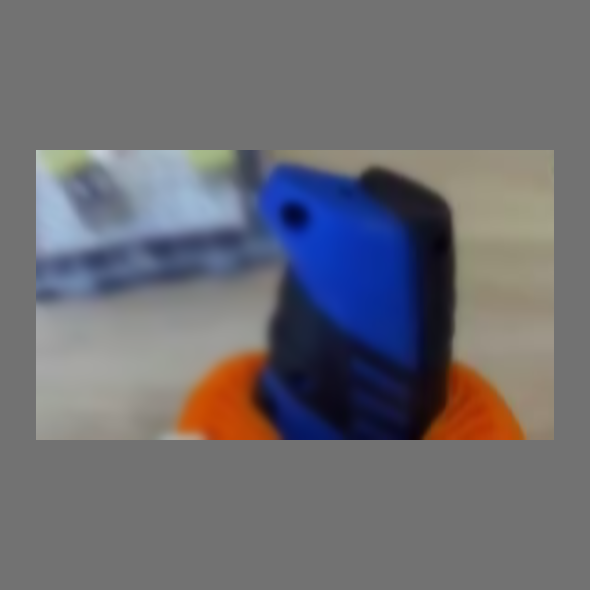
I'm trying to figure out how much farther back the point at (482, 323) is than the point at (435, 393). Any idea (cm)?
36.5 cm.
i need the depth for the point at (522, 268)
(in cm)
55.1 cm.
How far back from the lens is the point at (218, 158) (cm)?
56.5 cm.
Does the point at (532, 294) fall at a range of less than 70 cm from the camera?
Yep.
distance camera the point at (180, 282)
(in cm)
56.2 cm.
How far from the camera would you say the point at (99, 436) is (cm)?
49.8 cm.
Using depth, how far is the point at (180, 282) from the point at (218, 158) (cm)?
10.7 cm.
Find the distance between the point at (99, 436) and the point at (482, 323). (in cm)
30.7 cm.
